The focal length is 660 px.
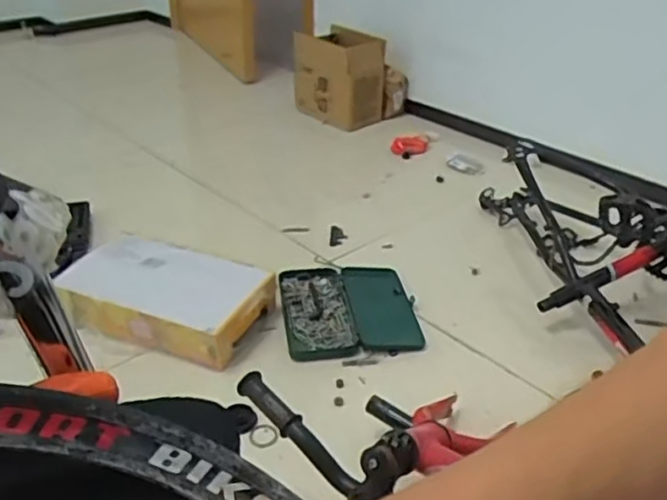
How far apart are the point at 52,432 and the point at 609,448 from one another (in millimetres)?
260

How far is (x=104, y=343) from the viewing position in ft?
3.890

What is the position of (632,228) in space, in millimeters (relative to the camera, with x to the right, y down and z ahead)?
(539, -40, 1187)

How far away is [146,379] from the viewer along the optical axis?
107.8cm

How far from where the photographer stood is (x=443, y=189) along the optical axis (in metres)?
1.705

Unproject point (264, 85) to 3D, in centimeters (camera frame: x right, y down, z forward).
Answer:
(-23.4, -55.8, 224.5)

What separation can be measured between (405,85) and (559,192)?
0.612 metres

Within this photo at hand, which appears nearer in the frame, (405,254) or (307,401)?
(307,401)

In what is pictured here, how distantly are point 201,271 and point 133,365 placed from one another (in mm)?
231

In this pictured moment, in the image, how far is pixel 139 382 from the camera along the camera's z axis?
3.521 ft

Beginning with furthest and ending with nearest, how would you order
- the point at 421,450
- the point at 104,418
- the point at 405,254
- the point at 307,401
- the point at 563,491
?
the point at 405,254 > the point at 307,401 > the point at 421,450 > the point at 104,418 > the point at 563,491

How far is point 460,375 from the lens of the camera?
43.83 inches

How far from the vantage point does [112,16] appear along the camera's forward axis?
269.6cm

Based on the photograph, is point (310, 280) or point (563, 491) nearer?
point (563, 491)

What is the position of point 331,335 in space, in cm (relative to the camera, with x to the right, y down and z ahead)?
(-0.4, 15.3, 118.3)

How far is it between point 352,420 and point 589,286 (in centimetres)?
49.1

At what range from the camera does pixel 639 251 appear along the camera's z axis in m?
1.213

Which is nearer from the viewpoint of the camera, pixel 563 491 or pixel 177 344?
pixel 563 491

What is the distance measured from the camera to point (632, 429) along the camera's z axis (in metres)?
0.250

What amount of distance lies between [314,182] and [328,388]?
104.1 centimetres

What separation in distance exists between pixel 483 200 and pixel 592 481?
55.45 inches

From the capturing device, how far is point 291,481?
3.103 feet

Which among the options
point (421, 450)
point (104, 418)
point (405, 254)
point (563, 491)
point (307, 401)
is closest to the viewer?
point (563, 491)
